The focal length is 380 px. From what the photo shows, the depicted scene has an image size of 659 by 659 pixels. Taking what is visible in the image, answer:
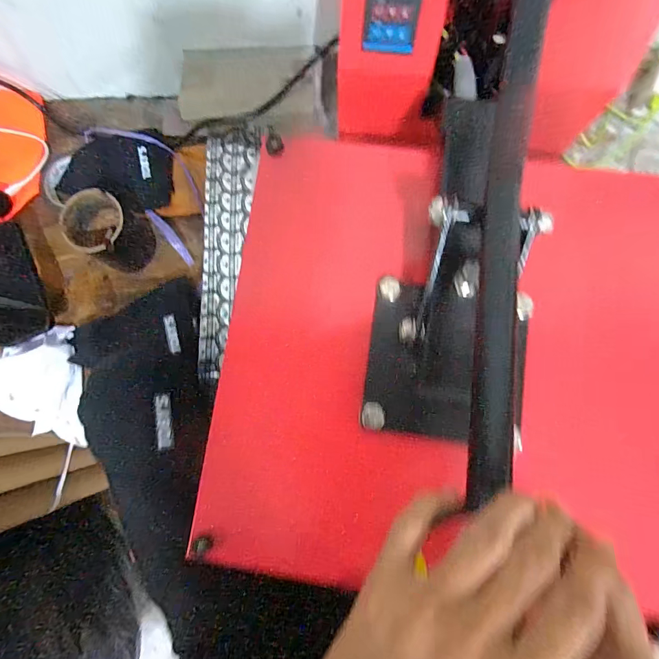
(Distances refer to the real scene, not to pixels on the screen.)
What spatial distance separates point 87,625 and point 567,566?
36.74 inches

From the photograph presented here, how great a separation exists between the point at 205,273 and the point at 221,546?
1.098 feet

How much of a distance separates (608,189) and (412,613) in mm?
421

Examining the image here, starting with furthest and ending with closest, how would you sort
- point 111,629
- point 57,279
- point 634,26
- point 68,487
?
point 68,487 > point 111,629 > point 57,279 > point 634,26

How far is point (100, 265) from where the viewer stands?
0.567 m

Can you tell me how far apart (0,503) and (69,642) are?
0.343 metres

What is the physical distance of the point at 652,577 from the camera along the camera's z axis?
0.309 m

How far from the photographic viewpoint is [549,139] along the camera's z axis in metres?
0.416

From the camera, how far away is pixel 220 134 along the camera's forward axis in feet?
1.786

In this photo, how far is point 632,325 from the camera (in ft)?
1.195

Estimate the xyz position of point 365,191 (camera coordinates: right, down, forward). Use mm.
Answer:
(33, -129, 363)

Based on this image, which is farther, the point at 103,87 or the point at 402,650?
the point at 103,87

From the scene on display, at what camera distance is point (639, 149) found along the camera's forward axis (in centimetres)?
52.8

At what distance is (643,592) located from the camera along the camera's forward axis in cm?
31.0

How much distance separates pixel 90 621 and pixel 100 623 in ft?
0.064

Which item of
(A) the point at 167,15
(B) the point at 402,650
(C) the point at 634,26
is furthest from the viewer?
(A) the point at 167,15

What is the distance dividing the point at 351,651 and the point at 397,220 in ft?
1.017

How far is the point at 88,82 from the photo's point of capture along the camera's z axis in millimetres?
614

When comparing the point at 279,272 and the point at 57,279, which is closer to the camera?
the point at 279,272

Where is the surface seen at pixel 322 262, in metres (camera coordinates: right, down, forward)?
(-0.007, -0.063, 0.357)

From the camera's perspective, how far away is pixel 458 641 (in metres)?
0.141

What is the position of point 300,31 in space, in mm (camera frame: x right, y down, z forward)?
(-39, -392, 509)

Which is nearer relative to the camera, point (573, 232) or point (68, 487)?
point (573, 232)
